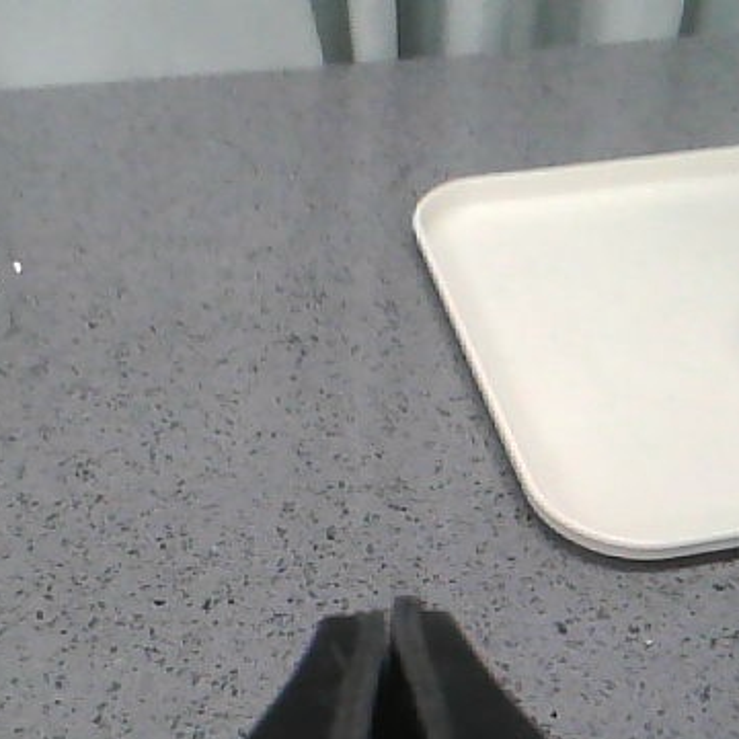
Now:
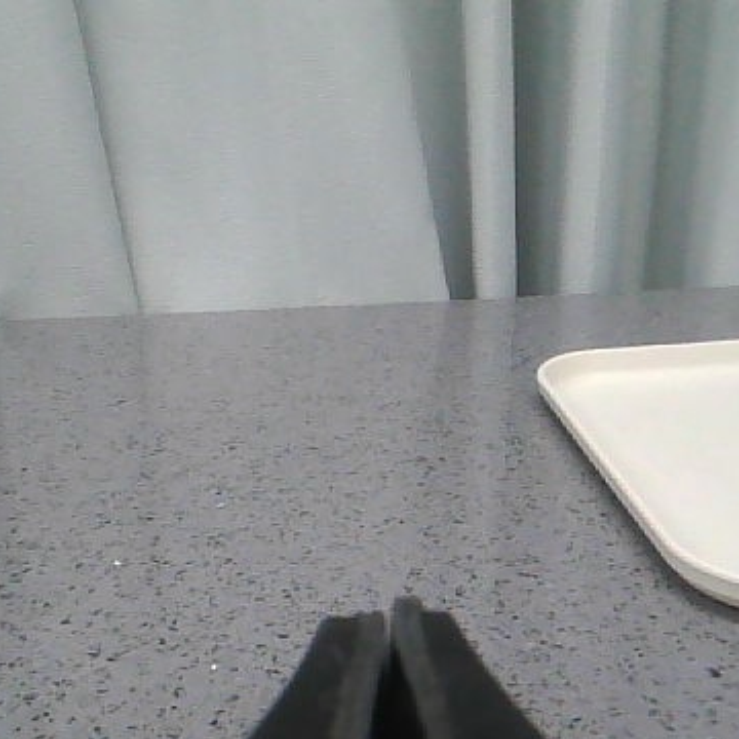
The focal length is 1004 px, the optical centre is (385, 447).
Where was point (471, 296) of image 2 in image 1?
[347, 58]
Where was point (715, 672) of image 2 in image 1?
[562, 627]
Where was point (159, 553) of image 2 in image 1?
[26, 490]
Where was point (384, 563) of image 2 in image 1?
[257, 496]
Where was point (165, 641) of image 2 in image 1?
[42, 614]
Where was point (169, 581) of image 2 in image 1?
[40, 531]
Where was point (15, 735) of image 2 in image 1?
out of view
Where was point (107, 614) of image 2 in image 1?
out of view
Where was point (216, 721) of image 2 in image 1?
[101, 718]
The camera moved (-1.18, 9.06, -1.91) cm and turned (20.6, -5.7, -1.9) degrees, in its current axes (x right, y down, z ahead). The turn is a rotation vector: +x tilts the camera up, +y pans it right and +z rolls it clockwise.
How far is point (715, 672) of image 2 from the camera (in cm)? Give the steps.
Same point in image 1: (562, 627)
Lens distortion: small
With the camera's turn undone = (562, 627) rotated by (-20.6, 5.7, 1.9) degrees = (689, 1065)
Parallax in y = 1065 - 672 = 393 px
Pixels from centre = 1065 - 447 = 618 px
Depth = (focal length * move down - pixels from centre * move ahead) / parallax = (1004 * 9.06 - 618 * (-1.91)) / 393 = (9096.24 - (-1180.38)) / 393 = 10276.62 / 393 = 26.1 cm
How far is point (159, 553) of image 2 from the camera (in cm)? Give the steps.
Same point in image 1: (26, 490)
Lens distortion: small
With the camera's turn undone = (26, 490) rotated by (-20.6, 5.7, 1.9) degrees = (104, 855)
Parallax in y = 855 - 553 = 302 px
Pixels from centre = 855 - 447 = 408 px
Depth = (focal length * move down - pixels from centre * move ahead) / parallax = (1004 * 9.06 - 408 * (-1.91)) / 302 = (9096.24 - (-779.28)) / 302 = 9875.52 / 302 = 32.7 cm
